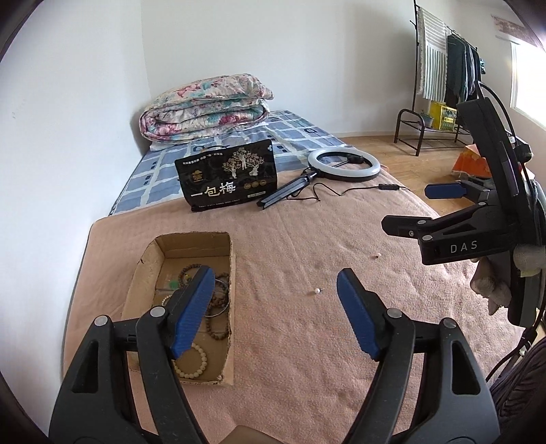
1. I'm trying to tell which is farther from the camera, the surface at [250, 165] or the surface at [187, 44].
The surface at [187, 44].
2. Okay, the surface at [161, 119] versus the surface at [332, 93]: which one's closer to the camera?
The surface at [161, 119].
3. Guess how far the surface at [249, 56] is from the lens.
1.227 m.
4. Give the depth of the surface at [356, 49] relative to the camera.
1.329 m.
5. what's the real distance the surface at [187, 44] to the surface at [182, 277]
1.547 m.
